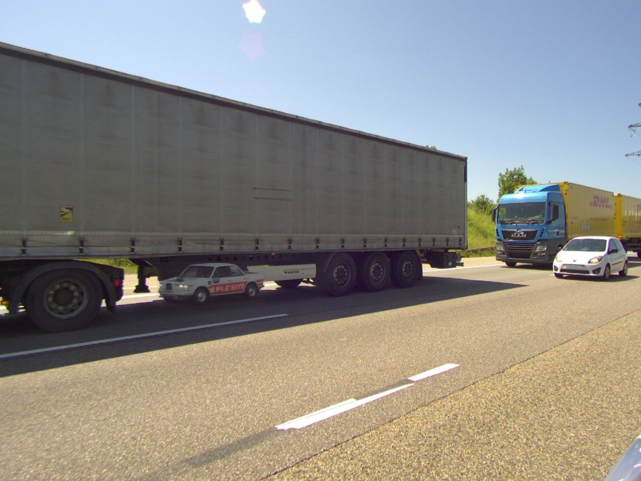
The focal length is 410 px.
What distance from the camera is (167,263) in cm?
749

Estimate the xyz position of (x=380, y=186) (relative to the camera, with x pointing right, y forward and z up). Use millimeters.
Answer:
(1569, 10639, 1364)

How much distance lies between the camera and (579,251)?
14.3 metres

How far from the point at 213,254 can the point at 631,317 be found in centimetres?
781

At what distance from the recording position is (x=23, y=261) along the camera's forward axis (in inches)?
250

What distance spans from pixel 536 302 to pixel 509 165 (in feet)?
108

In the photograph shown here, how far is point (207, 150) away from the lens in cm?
756

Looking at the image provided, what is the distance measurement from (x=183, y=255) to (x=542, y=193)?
54.2 feet

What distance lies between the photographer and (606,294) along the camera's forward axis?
33.2ft

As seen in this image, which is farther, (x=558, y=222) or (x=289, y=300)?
(x=558, y=222)

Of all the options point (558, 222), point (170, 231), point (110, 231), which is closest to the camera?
point (110, 231)

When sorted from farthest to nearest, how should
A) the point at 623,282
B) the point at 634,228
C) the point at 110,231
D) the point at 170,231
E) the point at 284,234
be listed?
the point at 634,228
the point at 623,282
the point at 284,234
the point at 170,231
the point at 110,231

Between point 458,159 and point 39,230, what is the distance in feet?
36.8

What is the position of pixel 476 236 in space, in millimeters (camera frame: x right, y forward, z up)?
(13650, 35832, 341)

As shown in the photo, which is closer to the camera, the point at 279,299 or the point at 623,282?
the point at 279,299

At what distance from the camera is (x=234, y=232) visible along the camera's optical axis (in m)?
7.89

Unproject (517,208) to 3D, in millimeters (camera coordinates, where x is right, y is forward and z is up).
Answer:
(9654, 20100, 1535)

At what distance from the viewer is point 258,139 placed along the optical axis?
8.23m

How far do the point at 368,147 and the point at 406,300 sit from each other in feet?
12.4

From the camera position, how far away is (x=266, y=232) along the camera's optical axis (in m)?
8.36

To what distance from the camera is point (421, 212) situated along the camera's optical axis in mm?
11786

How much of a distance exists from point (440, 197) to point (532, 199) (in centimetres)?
841

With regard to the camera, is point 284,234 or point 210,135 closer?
point 210,135
